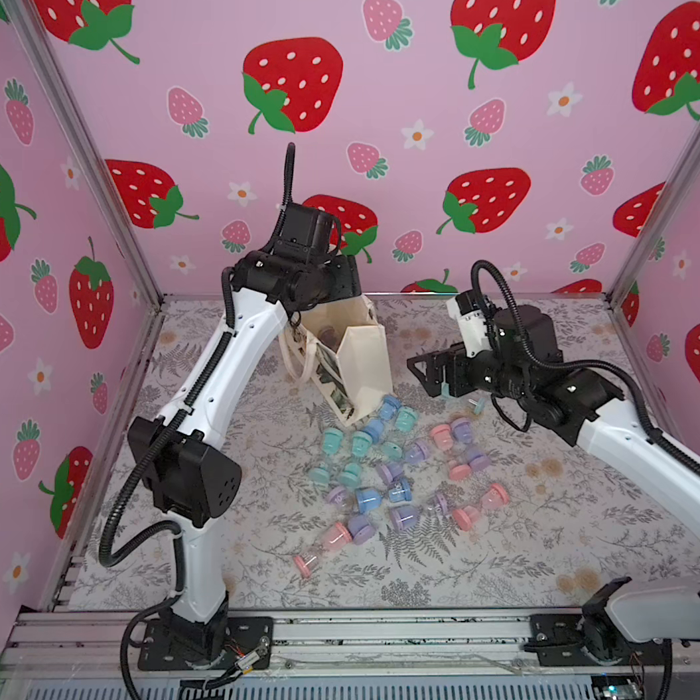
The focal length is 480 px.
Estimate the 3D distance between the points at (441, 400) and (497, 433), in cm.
13.2
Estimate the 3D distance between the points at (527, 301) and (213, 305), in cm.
79.6
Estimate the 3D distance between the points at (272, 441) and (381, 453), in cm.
22.2
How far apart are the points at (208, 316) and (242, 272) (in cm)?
67.0
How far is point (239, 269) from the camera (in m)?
0.580
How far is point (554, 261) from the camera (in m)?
1.203
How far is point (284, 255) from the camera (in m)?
0.629
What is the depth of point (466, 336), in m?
0.690
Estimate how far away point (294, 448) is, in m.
0.969
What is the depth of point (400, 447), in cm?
94.2
